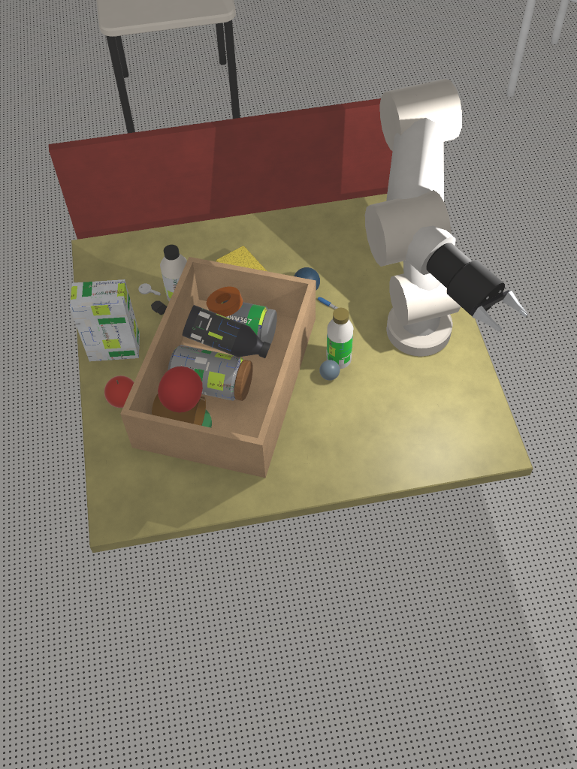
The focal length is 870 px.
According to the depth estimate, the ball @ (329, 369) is 1.67 m from the camera.
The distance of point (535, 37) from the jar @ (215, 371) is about 2.50 m.
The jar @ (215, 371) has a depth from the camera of 1.62 m.
